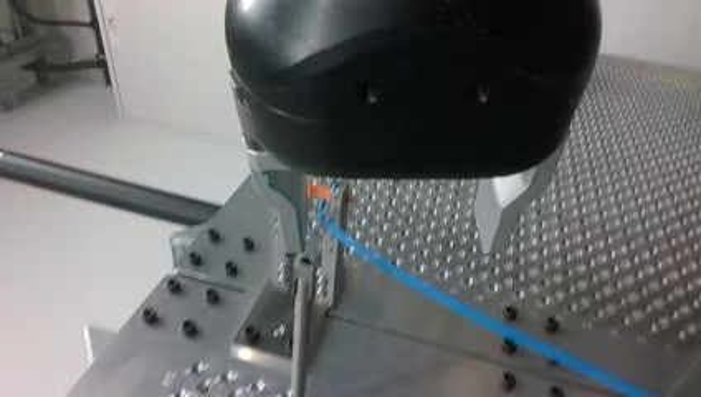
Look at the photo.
In this image, is the point at (374,316) over 0.18 m away from the camera? Return a boolean. True
Camera-to-point at (205,260) range? I need it in m. Number only. 0.392
How much distance separates the camera from the point at (572,262)? I need it in m. Number only. 0.437
Need to know if the point at (612,234) is further from the camera than the point at (579,116). Return a boolean. False
From where the camera is, is the point at (14,275) the more distant one compared to the point at (17,202)? Return a boolean. False
What distance separates the point at (612,234) from the point at (14,275)? I need it in m. Number only. 1.364
What's the distance between the point at (205,260) and the point at (17,202)? I need it in m. Number only. 1.389
